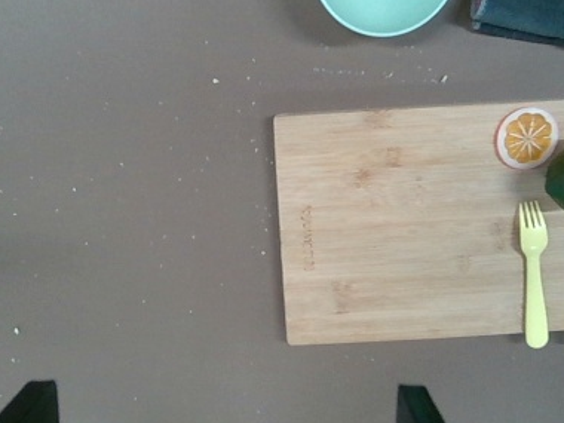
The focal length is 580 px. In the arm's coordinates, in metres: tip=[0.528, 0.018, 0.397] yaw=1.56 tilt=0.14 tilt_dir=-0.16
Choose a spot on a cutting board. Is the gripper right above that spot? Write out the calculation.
Cutting board: at (397, 201)
Spot straight below the gripper: (263, 148)
Offset right in the picture ≈ 0.127 m
Offset up in the picture ≈ -0.049 m
Picture right, in the arm's axes = (cos(yaw), sin(yaw)) = (cos(1.56), sin(1.56)) = (0.011, 1.000)
Picture up, in the arm's axes = (-sin(yaw), cos(yaw)) = (-1.000, 0.011)
Move = offset right × picture right + offset up × picture up = 0.127 × (0.011, 1.000) + (-0.049) × (-1.000, 0.011) = (0.050, 0.126) m
New position = tip + move = (0.528, 0.018) + (0.050, 0.126) = (0.578, 0.144) m
Length of the move = √(0.050² + 0.126²) = 0.136 m
Lined up (within 0.02 m)? 0.136 ≥ 0.02, so no
